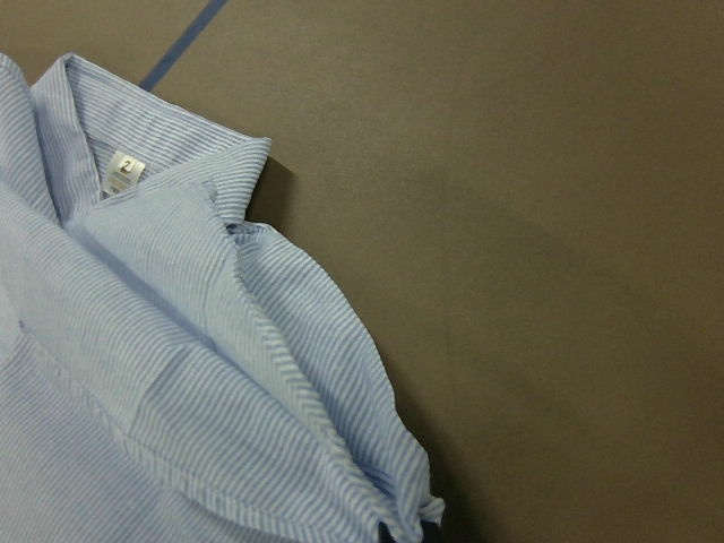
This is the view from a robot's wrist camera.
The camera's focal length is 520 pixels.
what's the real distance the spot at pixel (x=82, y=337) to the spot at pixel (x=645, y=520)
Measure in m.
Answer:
0.236 m
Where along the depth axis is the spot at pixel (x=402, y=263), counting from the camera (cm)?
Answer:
22.9 cm
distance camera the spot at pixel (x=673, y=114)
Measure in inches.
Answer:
8.4 in
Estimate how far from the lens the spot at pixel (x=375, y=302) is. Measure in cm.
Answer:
22.8 cm
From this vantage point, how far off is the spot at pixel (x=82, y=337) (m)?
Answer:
0.232 m
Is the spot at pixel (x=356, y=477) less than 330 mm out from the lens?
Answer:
yes
